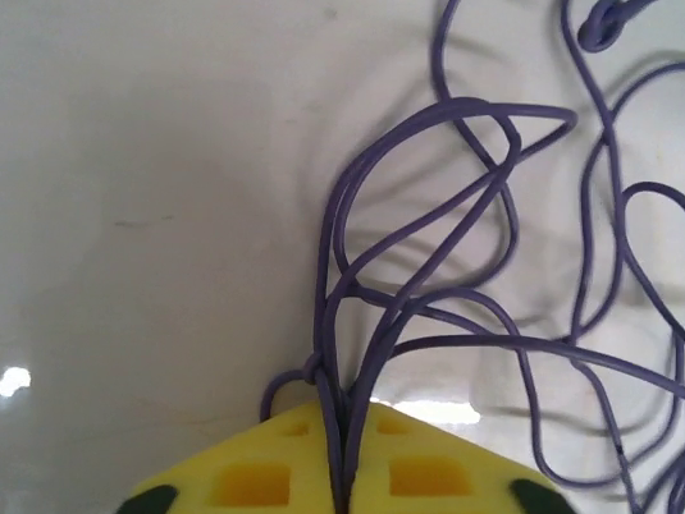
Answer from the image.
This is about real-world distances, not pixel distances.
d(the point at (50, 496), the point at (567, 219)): 110 mm
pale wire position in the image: not in view
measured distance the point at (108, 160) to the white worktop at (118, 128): 5 mm
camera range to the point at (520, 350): 105 mm
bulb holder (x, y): can't see any bulb holder
